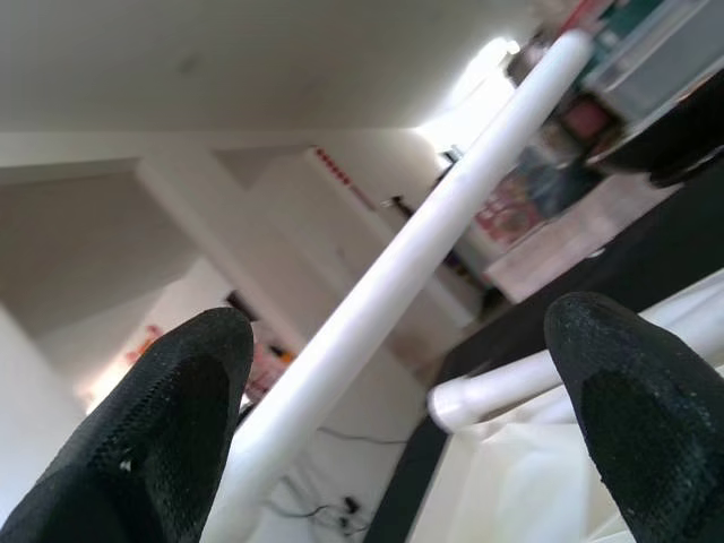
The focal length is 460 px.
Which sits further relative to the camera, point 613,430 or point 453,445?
point 453,445

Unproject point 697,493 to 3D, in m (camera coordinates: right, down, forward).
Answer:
(0.043, 0.029, 0.060)

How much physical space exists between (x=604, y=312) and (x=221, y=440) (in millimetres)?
72

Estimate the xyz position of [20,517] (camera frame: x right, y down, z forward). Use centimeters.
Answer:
(-4.0, 2.9, 5.6)

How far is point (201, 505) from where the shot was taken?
73 mm

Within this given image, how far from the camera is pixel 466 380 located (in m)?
0.512

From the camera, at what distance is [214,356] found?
78 mm

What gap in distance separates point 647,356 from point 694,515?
2.1 centimetres

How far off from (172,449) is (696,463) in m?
0.070

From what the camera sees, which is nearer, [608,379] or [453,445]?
[608,379]

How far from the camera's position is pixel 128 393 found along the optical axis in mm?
65

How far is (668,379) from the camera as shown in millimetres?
66

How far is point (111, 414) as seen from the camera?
6.2 centimetres

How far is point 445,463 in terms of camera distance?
47.7cm

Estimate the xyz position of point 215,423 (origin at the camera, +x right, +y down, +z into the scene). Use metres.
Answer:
(-0.024, 0.025, 0.077)

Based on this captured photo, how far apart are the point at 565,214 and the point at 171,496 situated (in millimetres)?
1116

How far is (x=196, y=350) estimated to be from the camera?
7.5 cm

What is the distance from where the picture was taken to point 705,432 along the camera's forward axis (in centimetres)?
6.0

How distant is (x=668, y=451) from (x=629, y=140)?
83.9 cm
